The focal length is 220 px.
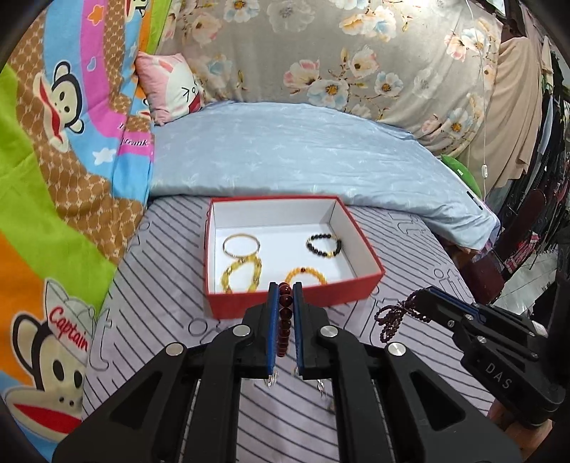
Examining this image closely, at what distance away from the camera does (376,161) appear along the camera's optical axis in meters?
0.67

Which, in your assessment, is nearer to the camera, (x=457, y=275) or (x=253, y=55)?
(x=457, y=275)

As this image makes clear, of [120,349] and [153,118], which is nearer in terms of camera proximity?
[120,349]

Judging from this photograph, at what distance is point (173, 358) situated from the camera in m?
0.06

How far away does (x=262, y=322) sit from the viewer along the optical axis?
0.280ft

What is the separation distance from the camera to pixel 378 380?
62mm

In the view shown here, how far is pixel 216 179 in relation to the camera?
17.24 inches

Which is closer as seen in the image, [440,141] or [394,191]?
[394,191]

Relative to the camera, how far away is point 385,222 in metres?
0.46

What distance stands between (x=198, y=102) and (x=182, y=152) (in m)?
0.58

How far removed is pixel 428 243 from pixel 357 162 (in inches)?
12.69

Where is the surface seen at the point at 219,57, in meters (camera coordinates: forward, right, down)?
(0.782, -0.319, -0.845)

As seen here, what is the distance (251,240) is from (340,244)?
15.7cm

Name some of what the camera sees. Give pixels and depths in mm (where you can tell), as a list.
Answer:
- red box (332,293): 264 mm
- black bead bracelet (324,246)
- dark red bead bracelet (284,313)
- gold bangle (241,245)

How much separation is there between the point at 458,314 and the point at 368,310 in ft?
0.66

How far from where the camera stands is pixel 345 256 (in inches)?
14.60

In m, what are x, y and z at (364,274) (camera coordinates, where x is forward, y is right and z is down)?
(0.315, 0.121, 0.066)

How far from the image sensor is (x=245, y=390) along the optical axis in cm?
19.6
